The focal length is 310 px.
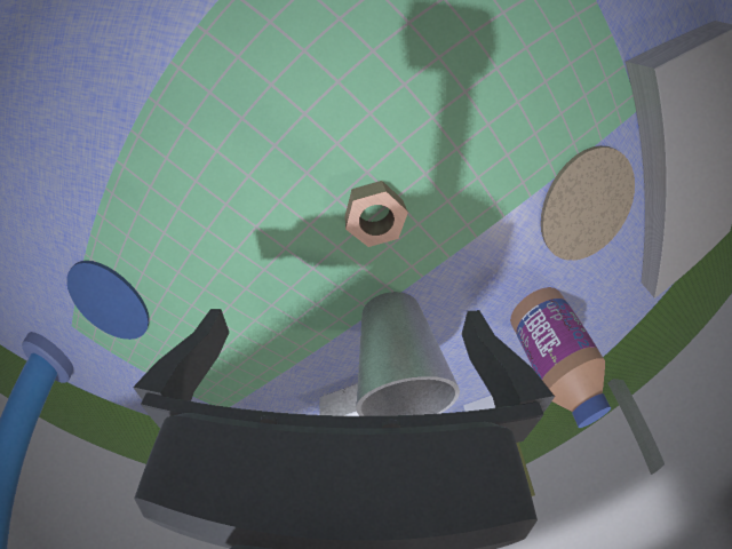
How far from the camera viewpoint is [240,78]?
13.0cm

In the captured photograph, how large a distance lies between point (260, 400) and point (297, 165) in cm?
27.8

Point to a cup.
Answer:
[400,358]

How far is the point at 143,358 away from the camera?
0.27m

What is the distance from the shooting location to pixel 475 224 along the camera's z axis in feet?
0.66

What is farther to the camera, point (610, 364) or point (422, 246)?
point (610, 364)

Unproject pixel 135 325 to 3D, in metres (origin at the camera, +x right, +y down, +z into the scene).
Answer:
(-0.214, 0.047, 0.229)

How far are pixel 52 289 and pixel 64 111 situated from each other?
0.19m

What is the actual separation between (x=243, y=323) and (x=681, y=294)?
9.419ft

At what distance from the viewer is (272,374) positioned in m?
0.29

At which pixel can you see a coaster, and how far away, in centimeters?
(587, 203), 19.0 centimeters

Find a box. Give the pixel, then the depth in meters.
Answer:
(674, 153), 0.135 meters

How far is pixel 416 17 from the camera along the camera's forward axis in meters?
0.12

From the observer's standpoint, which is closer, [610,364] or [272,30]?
[272,30]

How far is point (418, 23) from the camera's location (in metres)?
0.12

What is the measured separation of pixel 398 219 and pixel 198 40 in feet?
0.50

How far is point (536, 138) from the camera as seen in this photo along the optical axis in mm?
162

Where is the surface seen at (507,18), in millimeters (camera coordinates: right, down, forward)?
(77, -140, 115)

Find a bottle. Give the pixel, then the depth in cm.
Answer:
(562, 353), 20.0 cm

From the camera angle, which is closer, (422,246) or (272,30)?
(272,30)

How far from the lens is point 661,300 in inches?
59.06

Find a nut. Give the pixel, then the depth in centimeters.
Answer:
(380, 227), 18.7 centimeters
